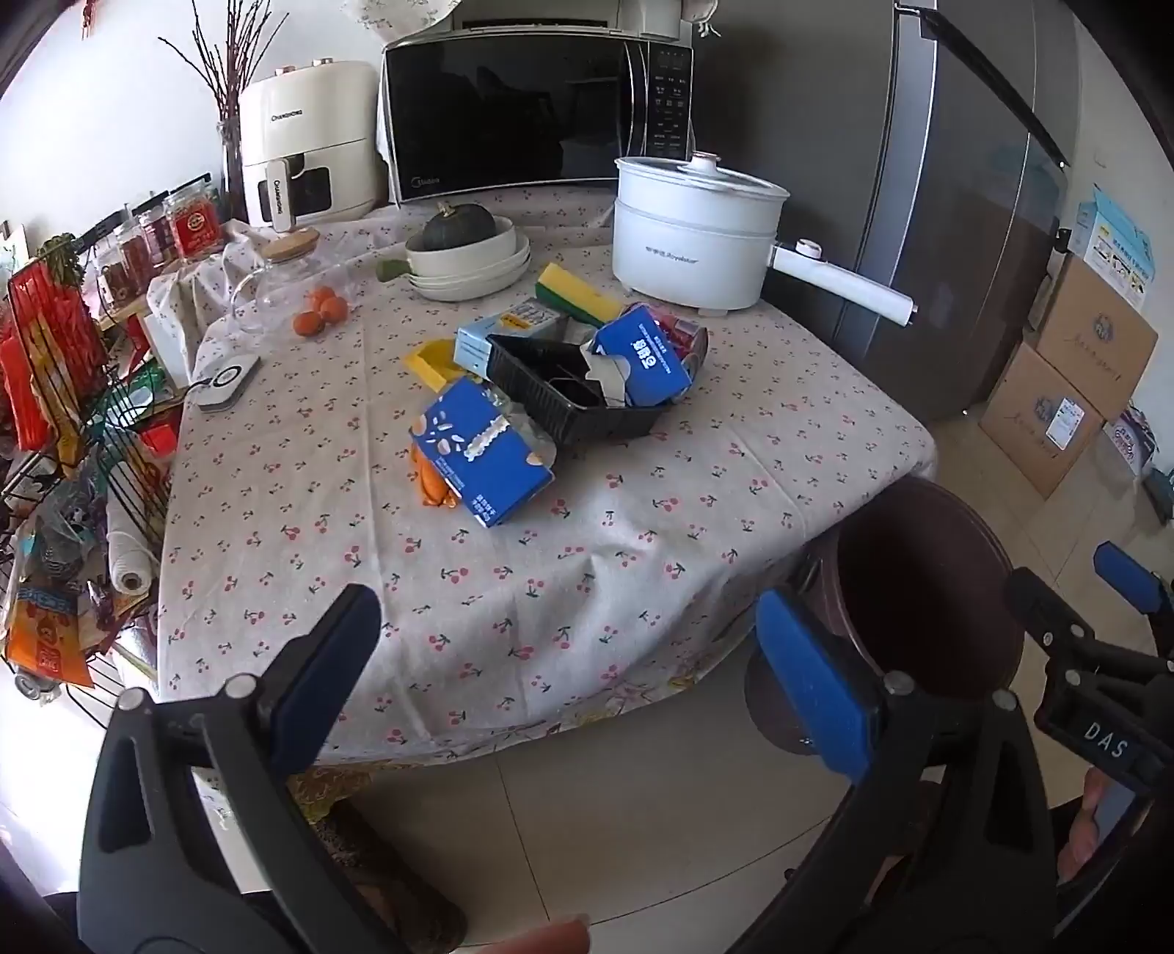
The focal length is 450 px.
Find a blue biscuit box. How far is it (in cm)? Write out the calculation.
Location: (483, 459)
Opposite edges: (435, 401), (520, 503)
Size in the image = √((520 − 435)² + (503 − 401)²) = 133 px
Physical size ≈ 9.2 cm
Distance = focal length × physical size / size in the image = 450 × 9.2 / 133 = 31.1 cm
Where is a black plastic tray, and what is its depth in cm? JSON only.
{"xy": [519, 362], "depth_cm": 30.3}
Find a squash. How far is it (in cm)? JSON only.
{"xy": [467, 223], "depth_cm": 51.0}
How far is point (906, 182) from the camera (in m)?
0.377
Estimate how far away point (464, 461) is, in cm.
29.7
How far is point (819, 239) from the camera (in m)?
0.576
